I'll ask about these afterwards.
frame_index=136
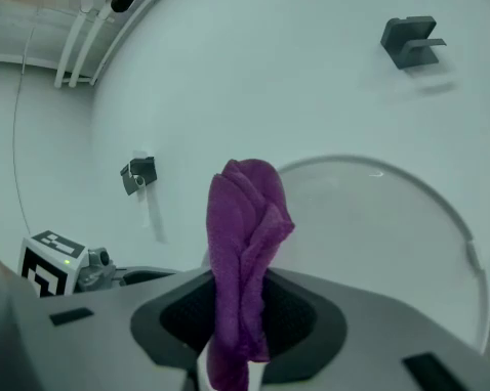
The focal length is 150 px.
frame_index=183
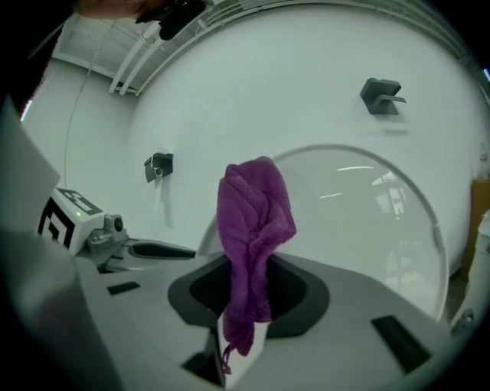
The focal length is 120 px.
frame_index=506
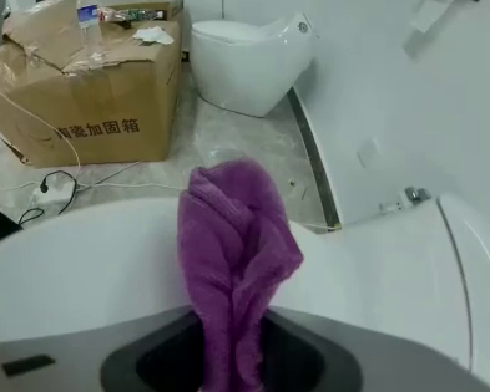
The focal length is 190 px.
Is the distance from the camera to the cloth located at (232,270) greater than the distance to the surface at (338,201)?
nope
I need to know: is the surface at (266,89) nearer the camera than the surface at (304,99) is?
yep
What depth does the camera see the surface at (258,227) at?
106 millimetres
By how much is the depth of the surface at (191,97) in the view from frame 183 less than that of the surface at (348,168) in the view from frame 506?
232 millimetres
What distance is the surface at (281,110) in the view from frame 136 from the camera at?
397 millimetres
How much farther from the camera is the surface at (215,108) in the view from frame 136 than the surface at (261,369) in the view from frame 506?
411 millimetres
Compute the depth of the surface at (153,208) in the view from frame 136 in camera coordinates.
687 millimetres
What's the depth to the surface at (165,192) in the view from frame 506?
762 millimetres
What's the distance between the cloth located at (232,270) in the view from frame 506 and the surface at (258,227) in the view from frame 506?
29 millimetres
